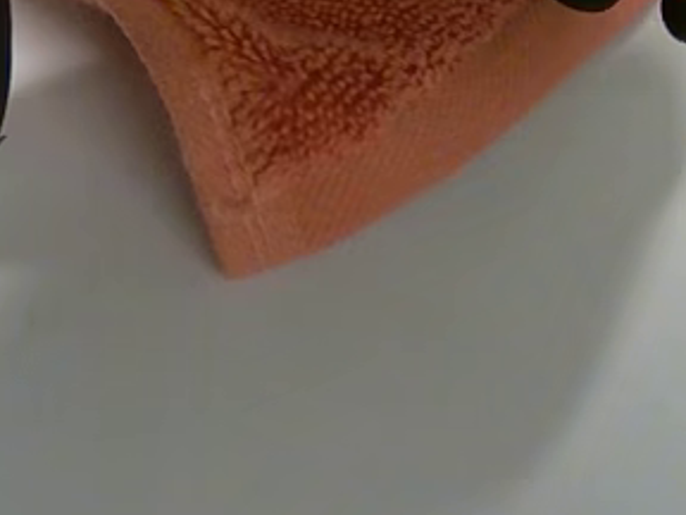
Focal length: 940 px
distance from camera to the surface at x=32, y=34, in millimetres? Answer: 137mm
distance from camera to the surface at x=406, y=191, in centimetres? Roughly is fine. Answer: 14cm
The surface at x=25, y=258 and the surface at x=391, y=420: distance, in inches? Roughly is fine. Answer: 2in
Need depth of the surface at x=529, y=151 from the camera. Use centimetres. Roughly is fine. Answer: 16cm
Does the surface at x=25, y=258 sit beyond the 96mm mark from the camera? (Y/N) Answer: Y
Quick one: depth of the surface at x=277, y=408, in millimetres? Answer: 123mm
